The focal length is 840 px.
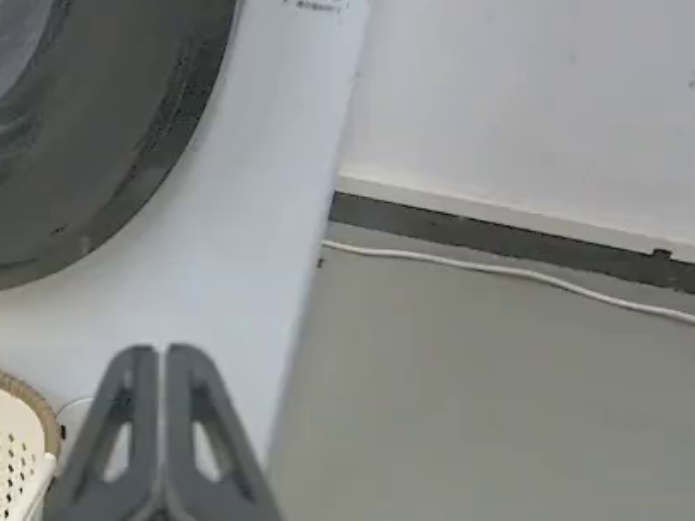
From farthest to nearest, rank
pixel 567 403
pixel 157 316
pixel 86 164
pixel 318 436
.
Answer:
pixel 567 403 > pixel 318 436 > pixel 157 316 > pixel 86 164

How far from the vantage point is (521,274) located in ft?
3.628

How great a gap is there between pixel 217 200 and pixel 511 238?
66.9 cm

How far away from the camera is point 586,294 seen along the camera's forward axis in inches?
43.19

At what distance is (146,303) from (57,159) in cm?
13.0

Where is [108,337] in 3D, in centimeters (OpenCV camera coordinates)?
(-16.4, 5.2, 56.2)

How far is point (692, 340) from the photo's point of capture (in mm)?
1065

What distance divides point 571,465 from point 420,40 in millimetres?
479

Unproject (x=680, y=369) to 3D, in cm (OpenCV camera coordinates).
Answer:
(35.5, 12.2, 101.7)

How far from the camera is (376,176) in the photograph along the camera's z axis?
1082 millimetres

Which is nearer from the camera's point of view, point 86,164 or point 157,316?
point 86,164

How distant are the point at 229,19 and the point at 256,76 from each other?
63 millimetres

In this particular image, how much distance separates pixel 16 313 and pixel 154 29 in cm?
25.9

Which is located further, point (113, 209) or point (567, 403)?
point (567, 403)

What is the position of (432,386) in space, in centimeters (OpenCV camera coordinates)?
(8.5, 13.2, 91.1)

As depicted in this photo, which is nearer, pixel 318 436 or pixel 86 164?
pixel 86 164

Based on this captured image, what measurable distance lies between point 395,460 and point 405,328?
20.6 cm

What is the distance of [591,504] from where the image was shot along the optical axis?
2.693 ft

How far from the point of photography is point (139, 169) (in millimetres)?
434

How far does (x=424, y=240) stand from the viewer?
3.672 ft

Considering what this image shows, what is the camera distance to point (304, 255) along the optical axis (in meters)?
0.509

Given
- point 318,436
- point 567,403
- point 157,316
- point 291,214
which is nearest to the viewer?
point 291,214

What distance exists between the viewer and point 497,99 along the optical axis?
1021mm
